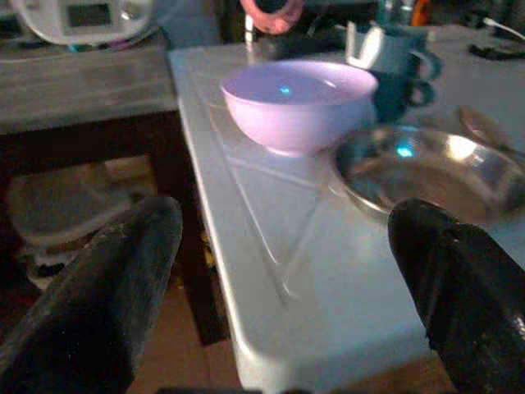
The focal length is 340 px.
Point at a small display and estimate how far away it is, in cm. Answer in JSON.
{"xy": [95, 14], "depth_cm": 73.6}
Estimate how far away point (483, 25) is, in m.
0.837
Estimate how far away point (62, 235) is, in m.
0.867
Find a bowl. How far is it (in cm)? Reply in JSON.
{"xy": [308, 115], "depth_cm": 26.8}
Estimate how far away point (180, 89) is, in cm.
52.5
